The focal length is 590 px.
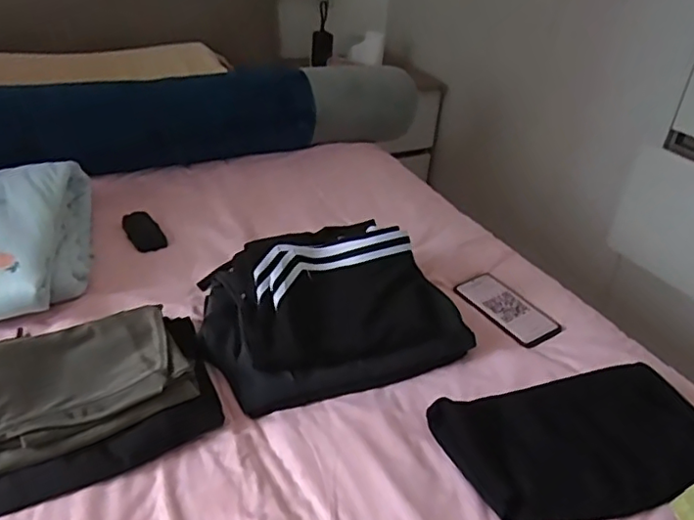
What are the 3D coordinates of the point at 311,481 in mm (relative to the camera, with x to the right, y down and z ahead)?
(-38, 238, 636)

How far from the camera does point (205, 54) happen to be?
164.9 cm

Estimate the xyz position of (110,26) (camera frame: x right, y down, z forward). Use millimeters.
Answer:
(-614, -605, 1535)

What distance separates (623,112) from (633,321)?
1.761 ft

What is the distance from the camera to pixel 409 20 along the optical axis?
2.138m

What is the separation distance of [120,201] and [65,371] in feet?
1.784

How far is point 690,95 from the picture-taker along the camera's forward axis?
1.455m

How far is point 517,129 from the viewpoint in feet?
6.173

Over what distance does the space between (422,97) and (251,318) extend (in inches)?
61.67

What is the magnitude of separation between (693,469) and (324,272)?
1.587ft

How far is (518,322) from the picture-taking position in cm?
89.2

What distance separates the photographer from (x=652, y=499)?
634 mm

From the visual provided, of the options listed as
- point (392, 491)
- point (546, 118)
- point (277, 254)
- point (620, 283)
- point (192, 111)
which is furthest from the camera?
point (546, 118)

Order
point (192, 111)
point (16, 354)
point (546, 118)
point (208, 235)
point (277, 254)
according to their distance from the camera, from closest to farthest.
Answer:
point (16, 354) < point (277, 254) < point (208, 235) < point (192, 111) < point (546, 118)

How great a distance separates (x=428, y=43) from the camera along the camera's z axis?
2079 millimetres

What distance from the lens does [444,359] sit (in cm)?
79.0

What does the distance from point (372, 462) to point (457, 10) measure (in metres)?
1.686

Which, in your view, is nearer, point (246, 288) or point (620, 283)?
point (246, 288)

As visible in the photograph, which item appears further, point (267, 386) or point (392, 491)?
point (267, 386)

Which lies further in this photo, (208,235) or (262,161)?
(262,161)

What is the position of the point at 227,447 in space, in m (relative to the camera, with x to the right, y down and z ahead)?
(-0.134, 0.211, 0.667)

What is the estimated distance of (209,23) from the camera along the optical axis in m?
1.678

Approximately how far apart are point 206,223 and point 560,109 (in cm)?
114.8
